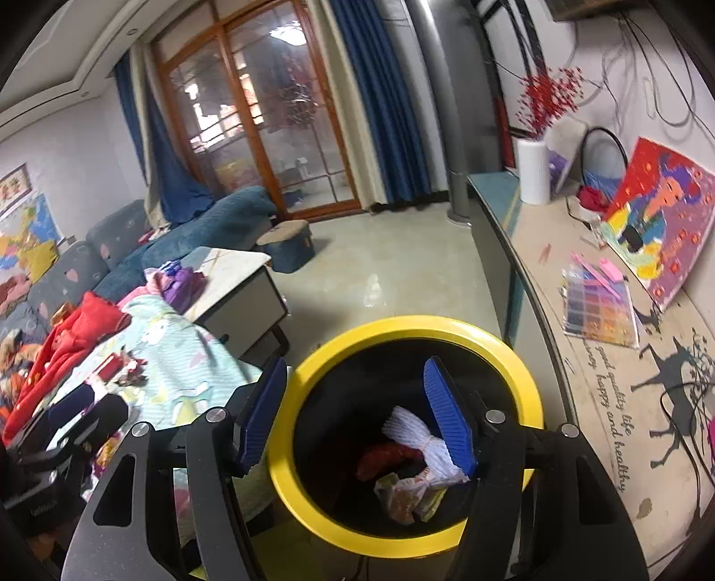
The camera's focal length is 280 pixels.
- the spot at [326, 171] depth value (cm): 219
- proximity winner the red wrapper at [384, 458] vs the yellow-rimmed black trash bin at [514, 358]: yellow-rimmed black trash bin
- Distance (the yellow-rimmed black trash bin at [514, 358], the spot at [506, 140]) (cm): 161
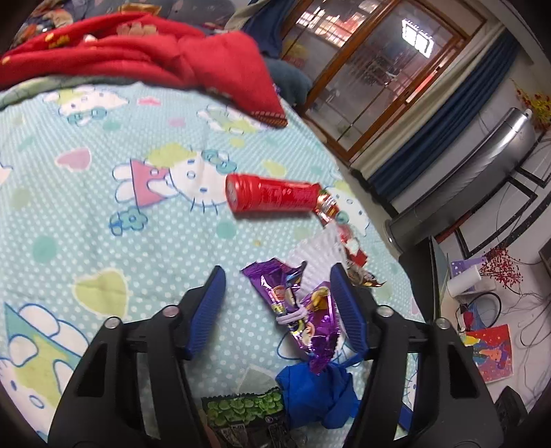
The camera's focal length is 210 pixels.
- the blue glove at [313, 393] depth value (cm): 9
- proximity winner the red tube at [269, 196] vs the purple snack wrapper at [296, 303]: purple snack wrapper
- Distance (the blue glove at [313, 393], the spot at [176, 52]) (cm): 40
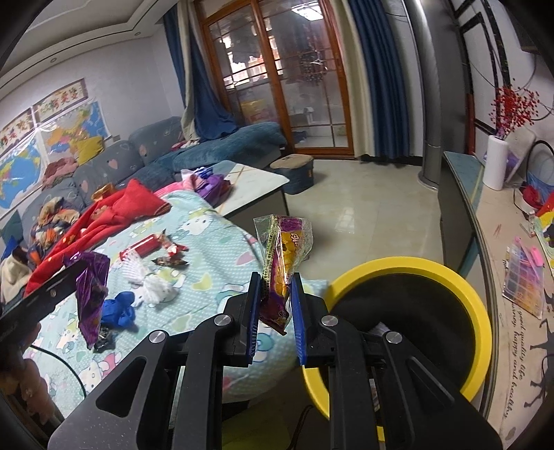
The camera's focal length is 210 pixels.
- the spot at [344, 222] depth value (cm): 124
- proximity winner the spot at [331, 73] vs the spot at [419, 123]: spot at [419, 123]
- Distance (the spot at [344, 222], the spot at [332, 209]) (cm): 16
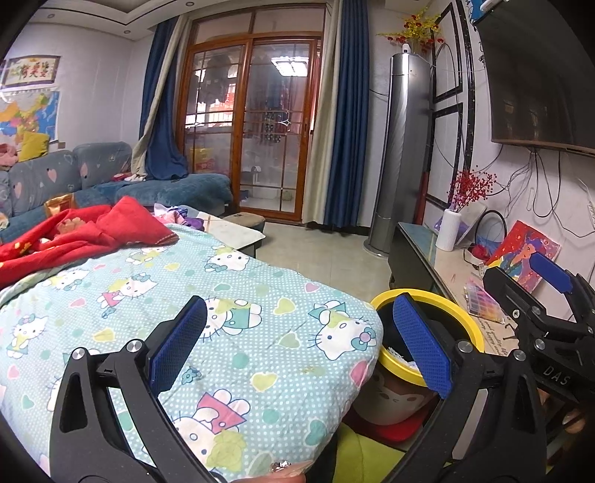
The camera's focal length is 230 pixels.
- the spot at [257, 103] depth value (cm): 222
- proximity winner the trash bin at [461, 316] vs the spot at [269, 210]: trash bin at [461, 316]
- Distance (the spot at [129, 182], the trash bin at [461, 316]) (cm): 254
